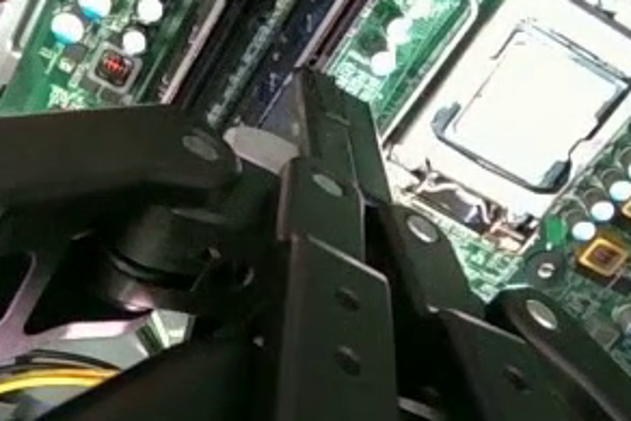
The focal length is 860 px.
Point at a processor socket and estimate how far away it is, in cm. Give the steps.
Location: (532, 91)
Opposite edges: (460, 185), (598, 10)
Apparent size = √((598 - 460)² + (185 - 10)²) = 223 px
Real size ≈ 5.5 cm
Distance from the camera = focal length × real size / apparent size = 860 × 5.5 / 223 = 21.2 cm
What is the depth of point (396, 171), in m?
0.228
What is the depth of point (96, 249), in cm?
11.3
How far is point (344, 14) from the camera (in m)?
0.205
